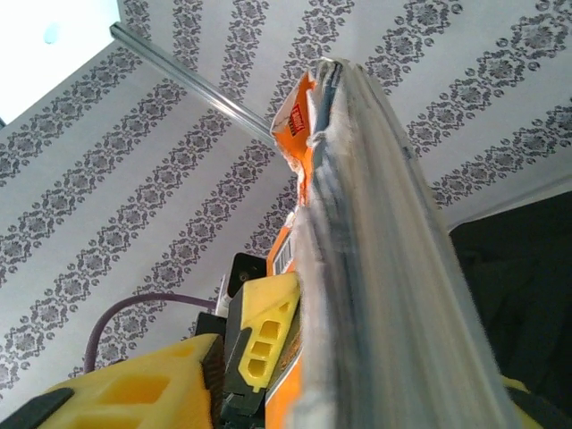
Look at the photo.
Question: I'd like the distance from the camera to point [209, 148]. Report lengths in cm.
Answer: 85.4 centimetres.

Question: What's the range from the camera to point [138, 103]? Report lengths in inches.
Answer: 32.9 inches.

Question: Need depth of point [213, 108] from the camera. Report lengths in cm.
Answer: 88.9 centimetres.

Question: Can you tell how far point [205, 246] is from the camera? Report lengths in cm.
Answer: 78.4 centimetres.

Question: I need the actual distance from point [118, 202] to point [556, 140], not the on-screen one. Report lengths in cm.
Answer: 82.0 centimetres.

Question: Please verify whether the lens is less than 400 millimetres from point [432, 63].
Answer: No.

